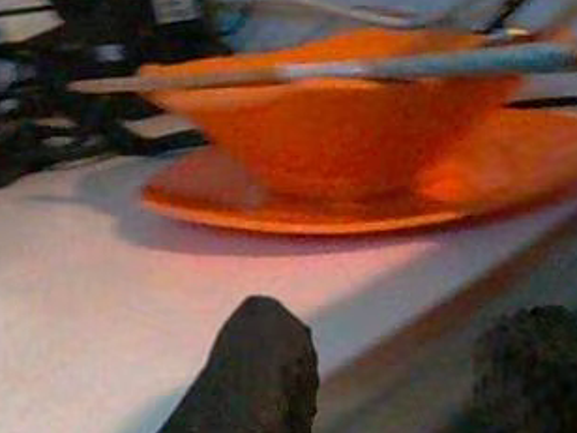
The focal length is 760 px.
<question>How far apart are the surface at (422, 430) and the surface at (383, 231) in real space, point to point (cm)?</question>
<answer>Around 12.9 cm, point to point.</answer>
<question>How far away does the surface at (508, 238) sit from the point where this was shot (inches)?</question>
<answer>11.7 in.</answer>
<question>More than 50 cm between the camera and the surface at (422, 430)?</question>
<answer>no</answer>
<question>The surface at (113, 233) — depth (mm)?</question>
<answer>Looks like 361 mm.</answer>
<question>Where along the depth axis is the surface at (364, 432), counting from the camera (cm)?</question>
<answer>I'd say 19.2 cm.</answer>
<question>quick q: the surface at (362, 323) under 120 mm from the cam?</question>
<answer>no</answer>
